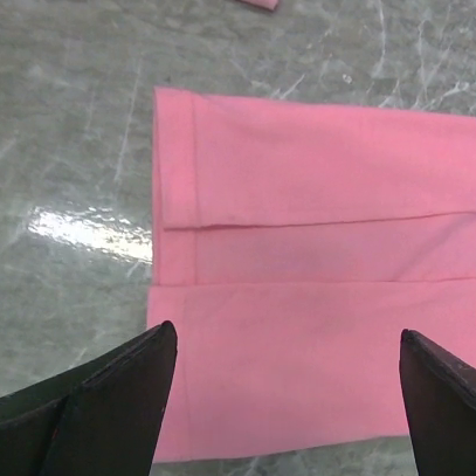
- the pink cloth located at <321, 228> less than 40 cm from the end effector fingertips
Write 1 for yes and 0 for no.
- 1
